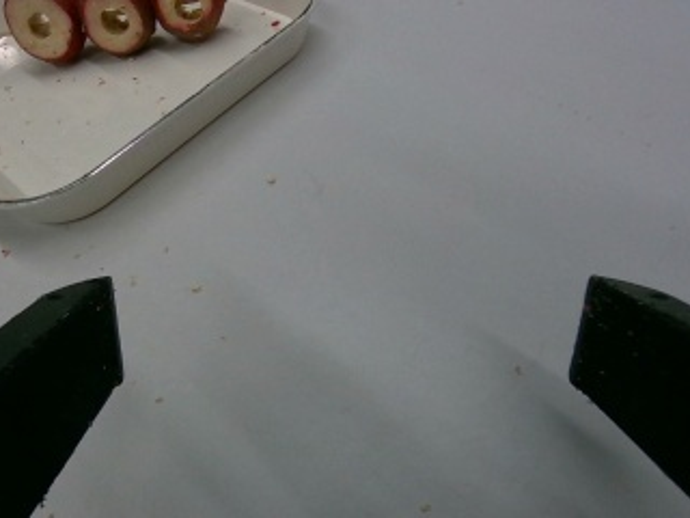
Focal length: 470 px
Operator: Which one is more in the foreground, the point at x=236, y=257 or the point at x=602, y=419?
Robot: point at x=602, y=419
Operator: How far off is the point at x=557, y=443 from whoever took this picture (mm)?
Robot: 106
Operator: For the log: distance between the point at x=557, y=443 and the point at x=236, y=257 (mm)?
Robot: 93
Operator: Judging from the image, how far is the point at x=378, y=160 from the point at x=658, y=301 (mm)?
Robot: 95
Operator: Is the point at x=326, y=270 less than 220 mm away from where the picture was taken?
Robot: yes
Operator: Where along the depth axis is the point at x=378, y=160, counting from the camera (mm)?
Robot: 155
Operator: Am I right that the point at x=658, y=301 is closer to the camera than the point at x=415, y=175, or not?
Robot: yes
Operator: Give me the direct distance from the point at x=326, y=270 to the point at x=415, y=175. [mm]
Robot: 44
